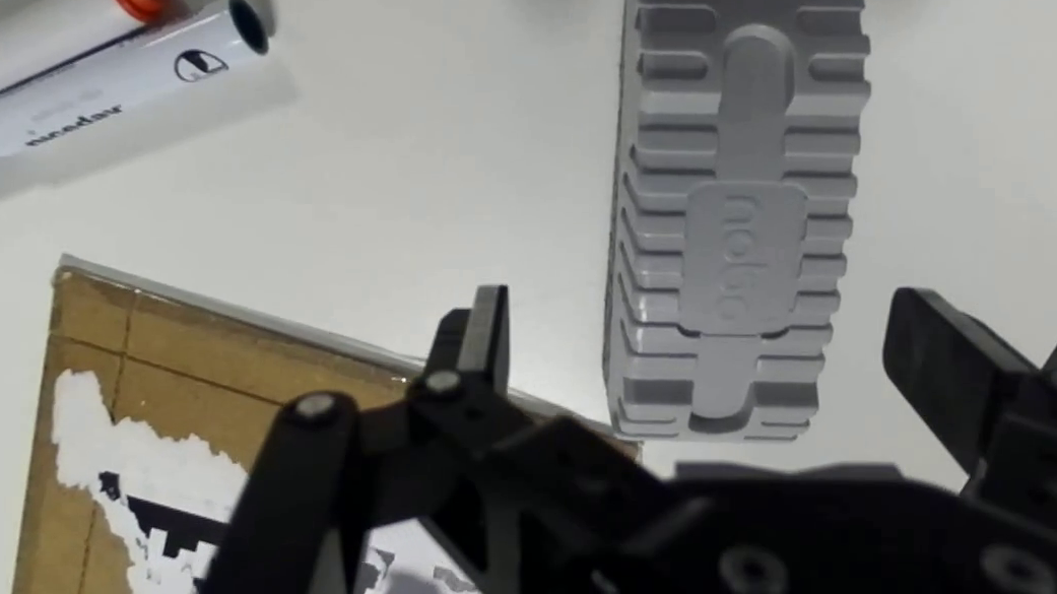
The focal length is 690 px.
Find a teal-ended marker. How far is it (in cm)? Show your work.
Pixel: (117, 80)
Edge pixels: (76, 59), (100, 121)
Apparent size = √((100 − 76)² + (121 − 59)²) = 66 px
Physical size ≈ 1.8 cm
Depth = focal length × physical size / apparent size = 690 × 1.8 / 66 = 18.8 cm
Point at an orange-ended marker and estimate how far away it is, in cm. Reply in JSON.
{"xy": [36, 40], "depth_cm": 19.8}
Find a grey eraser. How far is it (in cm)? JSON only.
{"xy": [735, 209], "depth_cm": 17.0}
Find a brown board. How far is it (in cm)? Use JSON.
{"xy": [218, 360], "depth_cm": 24.4}
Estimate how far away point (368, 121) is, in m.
0.219
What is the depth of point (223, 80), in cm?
21.6
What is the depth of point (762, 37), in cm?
16.4
